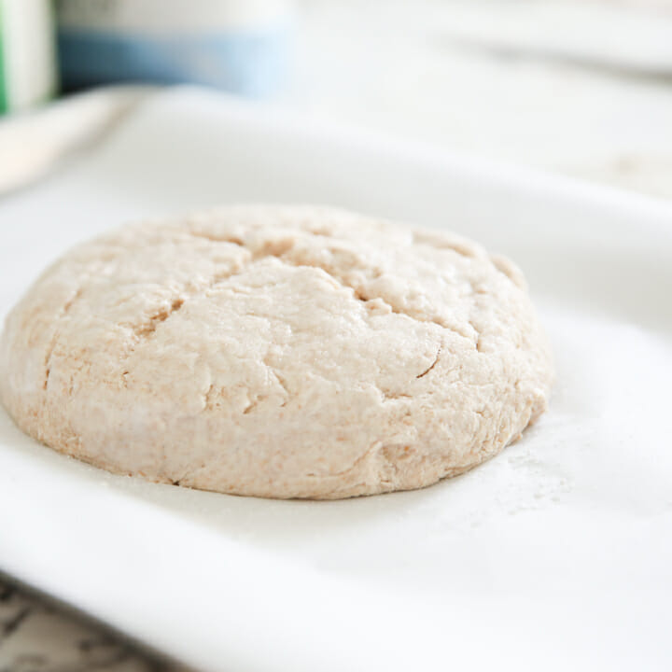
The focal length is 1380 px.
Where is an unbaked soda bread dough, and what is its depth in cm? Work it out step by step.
Position in the image: (275, 355)
Endpoints: (2, 351), (550, 358)
Span in pixels = √((550 − 2)² + (358 − 351)²) = 548 px
Actual span ≈ 19.0 cm
Distance = focal length × actual span / span in pixels = 1380 × 19.0 / 548 = 47.8 cm
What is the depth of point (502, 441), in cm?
47.7
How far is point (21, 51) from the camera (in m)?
0.697
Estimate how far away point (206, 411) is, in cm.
46.1
